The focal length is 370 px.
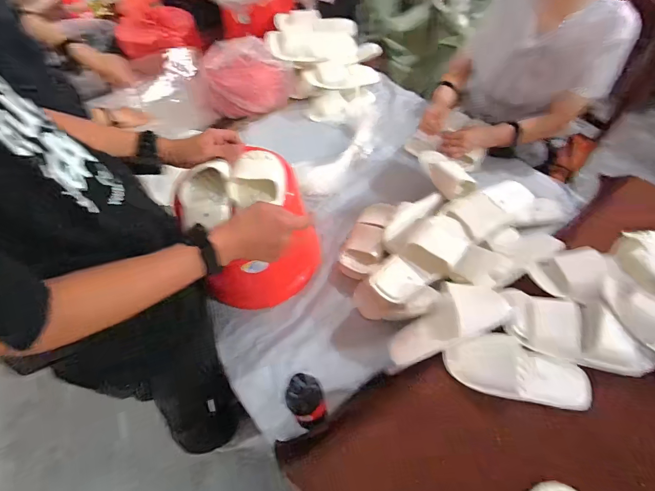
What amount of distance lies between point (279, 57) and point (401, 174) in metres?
0.55

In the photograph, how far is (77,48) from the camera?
42.24 inches

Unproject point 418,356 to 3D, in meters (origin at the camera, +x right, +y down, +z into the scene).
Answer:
(0.167, 0.204, 0.677)

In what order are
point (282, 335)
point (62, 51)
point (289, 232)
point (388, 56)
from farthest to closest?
point (388, 56)
point (62, 51)
point (282, 335)
point (289, 232)

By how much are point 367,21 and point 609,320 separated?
250.4 cm

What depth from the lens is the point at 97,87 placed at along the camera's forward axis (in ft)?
3.71

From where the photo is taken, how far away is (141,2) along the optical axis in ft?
5.44

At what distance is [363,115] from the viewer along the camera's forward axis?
121.7cm

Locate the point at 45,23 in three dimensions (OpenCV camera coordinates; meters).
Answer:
(-0.823, -0.649, 1.105)

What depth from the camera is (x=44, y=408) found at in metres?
1.24

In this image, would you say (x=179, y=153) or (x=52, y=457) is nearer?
(x=179, y=153)

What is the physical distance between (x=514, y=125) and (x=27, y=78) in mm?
1181

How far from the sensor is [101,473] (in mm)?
1209

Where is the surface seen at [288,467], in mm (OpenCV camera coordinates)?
(-68, 388, 649)

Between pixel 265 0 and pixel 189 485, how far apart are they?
161.9 cm

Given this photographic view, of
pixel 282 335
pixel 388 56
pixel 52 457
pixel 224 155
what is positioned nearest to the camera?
pixel 224 155

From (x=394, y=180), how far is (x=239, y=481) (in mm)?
1082

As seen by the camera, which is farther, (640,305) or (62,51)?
(62,51)

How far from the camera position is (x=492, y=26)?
112.8 cm

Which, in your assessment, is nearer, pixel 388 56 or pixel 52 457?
pixel 52 457

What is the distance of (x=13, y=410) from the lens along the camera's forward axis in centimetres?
131.9

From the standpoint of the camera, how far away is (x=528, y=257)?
2.568 feet

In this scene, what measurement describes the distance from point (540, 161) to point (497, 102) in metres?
0.29
